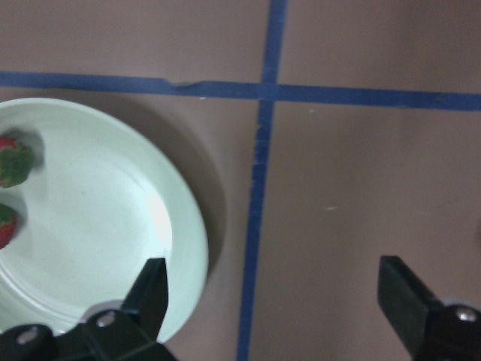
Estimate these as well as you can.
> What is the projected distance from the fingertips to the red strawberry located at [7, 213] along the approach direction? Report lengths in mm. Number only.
75
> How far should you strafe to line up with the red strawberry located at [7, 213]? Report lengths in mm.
175 to the left
